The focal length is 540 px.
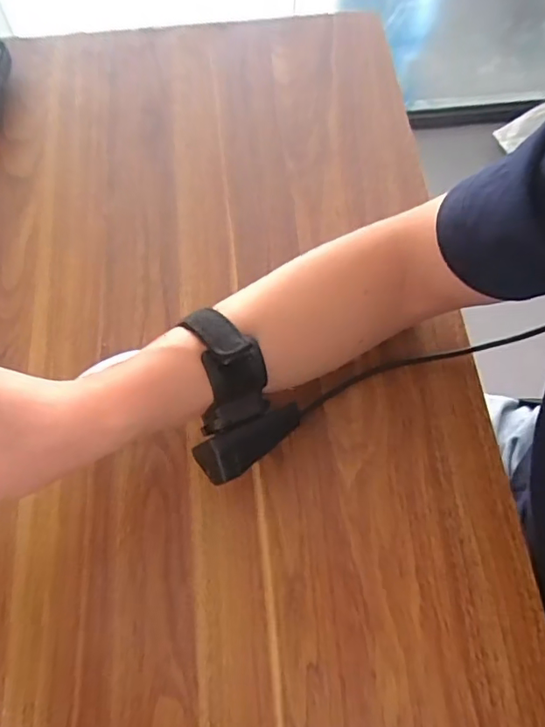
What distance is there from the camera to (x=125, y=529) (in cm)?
36.6

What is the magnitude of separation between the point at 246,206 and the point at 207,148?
0.231ft

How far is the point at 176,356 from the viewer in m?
0.308

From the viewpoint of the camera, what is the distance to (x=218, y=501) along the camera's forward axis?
1.228 ft

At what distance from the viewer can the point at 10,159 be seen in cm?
52.4

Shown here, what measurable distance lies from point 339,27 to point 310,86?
8.8cm

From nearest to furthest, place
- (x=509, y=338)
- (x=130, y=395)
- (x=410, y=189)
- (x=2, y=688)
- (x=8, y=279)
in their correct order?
1. (x=130, y=395)
2. (x=2, y=688)
3. (x=509, y=338)
4. (x=8, y=279)
5. (x=410, y=189)

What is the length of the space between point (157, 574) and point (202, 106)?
1.445 feet

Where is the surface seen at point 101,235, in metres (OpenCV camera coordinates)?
(-0.148, -0.108, 0.473)

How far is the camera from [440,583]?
1.151 feet

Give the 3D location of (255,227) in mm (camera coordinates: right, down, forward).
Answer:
(-16, -117, 482)

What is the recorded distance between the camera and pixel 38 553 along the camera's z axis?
359 millimetres

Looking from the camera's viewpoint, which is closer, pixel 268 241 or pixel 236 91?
pixel 268 241

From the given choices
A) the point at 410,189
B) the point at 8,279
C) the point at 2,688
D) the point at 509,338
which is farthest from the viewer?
the point at 410,189

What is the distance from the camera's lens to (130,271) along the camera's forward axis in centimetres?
46.0

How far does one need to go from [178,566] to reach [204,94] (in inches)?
17.82

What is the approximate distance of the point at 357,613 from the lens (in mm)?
344

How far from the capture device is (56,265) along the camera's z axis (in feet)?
1.533

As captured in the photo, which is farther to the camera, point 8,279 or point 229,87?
point 229,87

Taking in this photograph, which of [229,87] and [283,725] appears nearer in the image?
[283,725]

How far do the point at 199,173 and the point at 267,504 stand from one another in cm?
30.2

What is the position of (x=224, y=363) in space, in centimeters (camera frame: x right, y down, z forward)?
(-2.8, 0.1, 30.8)

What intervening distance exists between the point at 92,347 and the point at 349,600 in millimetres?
268
